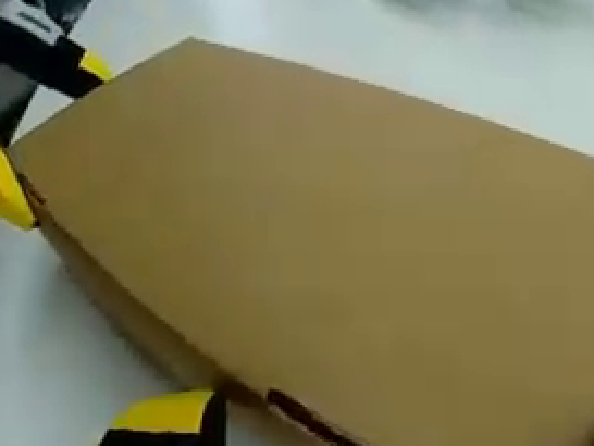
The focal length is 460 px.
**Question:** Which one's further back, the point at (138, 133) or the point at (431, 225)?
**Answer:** point at (138, 133)

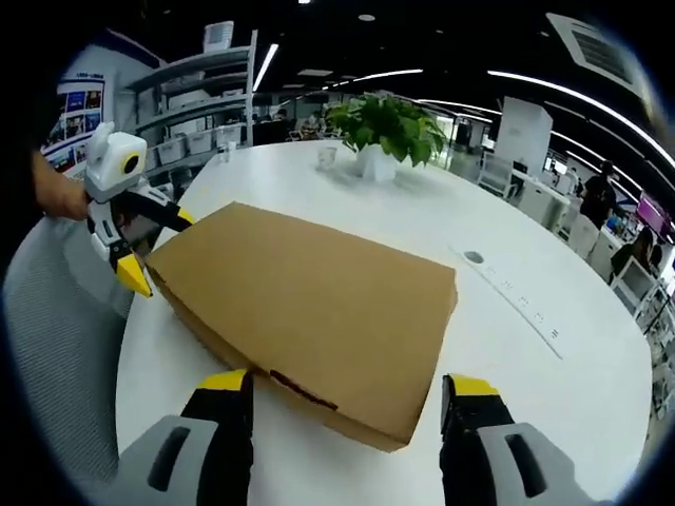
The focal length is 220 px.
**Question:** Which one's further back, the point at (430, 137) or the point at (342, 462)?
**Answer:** point at (430, 137)

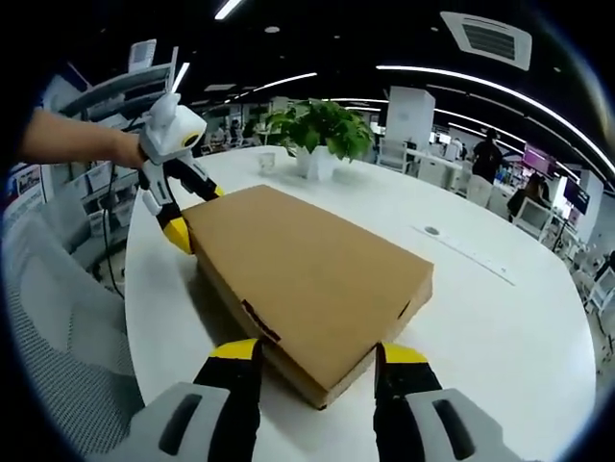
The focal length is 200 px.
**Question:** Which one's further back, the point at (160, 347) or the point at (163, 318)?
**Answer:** point at (163, 318)

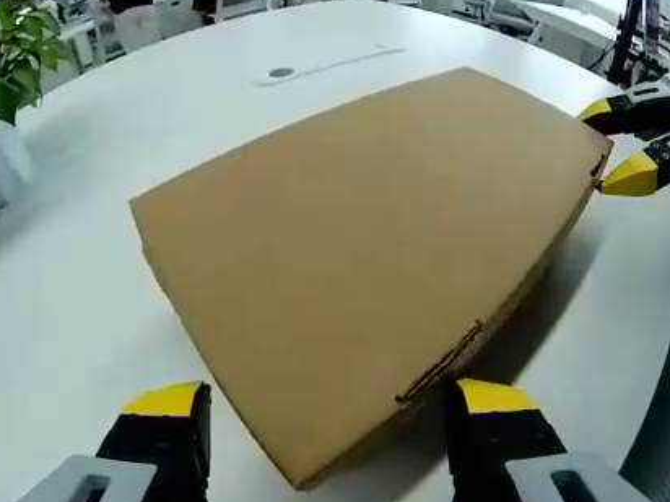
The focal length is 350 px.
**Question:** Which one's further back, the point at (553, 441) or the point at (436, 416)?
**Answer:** point at (436, 416)

